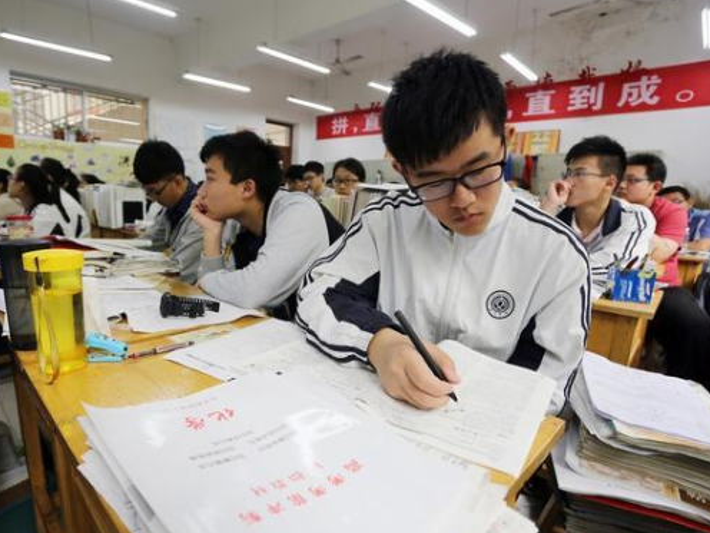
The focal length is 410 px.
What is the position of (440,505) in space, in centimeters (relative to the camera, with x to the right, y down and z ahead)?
(8, 22, 38)

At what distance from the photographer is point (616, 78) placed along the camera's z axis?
5617mm

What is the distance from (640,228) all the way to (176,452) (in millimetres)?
2382

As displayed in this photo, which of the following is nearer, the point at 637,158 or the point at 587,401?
the point at 587,401

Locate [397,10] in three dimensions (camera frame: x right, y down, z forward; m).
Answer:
(0.43, -2.63, 4.28)

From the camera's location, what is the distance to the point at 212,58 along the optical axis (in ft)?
20.9

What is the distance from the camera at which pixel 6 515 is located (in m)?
1.22

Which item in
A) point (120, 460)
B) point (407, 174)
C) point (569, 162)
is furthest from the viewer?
point (569, 162)

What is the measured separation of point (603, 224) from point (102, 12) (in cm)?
715

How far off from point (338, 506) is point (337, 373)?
0.34 meters

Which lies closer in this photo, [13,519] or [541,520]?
[541,520]

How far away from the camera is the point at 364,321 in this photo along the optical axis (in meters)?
0.79

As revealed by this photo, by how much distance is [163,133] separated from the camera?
6.96m

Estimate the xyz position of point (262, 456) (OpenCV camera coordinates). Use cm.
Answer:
(-10, 20, 42)

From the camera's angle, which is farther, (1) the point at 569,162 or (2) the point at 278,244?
(1) the point at 569,162

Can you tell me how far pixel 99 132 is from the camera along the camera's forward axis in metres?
6.33

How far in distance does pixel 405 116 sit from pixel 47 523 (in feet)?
4.54

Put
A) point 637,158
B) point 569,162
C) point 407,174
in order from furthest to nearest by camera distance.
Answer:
point 637,158
point 569,162
point 407,174

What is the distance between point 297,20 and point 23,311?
5.30 metres

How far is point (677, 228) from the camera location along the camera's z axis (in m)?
2.85

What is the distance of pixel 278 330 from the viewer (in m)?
0.92

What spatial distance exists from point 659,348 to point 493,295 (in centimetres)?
260

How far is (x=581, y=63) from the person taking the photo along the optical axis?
586cm
